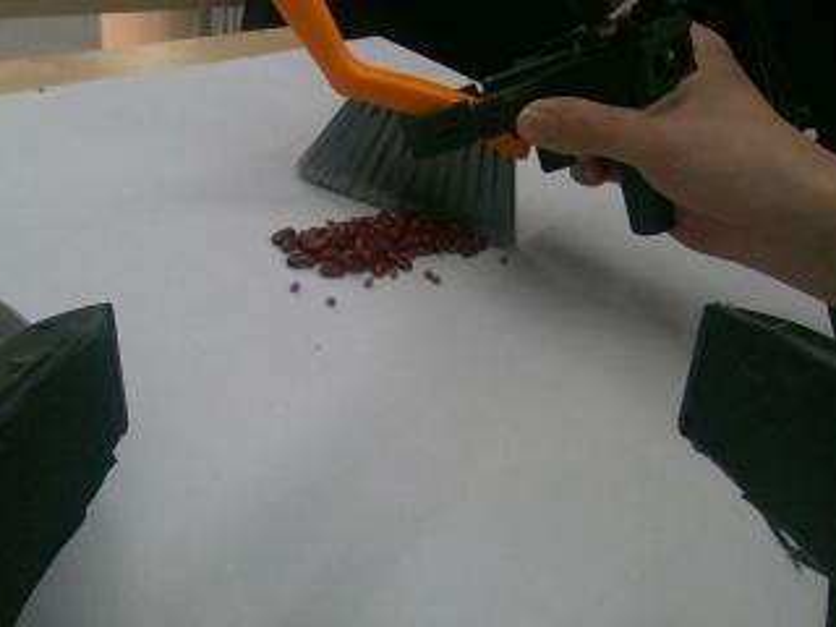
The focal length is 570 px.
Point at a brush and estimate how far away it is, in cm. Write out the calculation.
Position in the image: (455, 186)
Edges: (349, 195), (422, 80)
Apparent size = √((422 − 349)² + (195 − 80)²) = 136 px
Actual size ≈ 8.2 cm
Depth = focal length × actual size ÷ apparent size = 570 × 8.2 ÷ 136 = 34.4 cm
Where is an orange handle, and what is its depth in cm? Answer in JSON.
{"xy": [401, 92], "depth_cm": 31.1}
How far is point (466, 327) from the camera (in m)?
0.29
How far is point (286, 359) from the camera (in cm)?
24.7
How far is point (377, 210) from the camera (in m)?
0.35
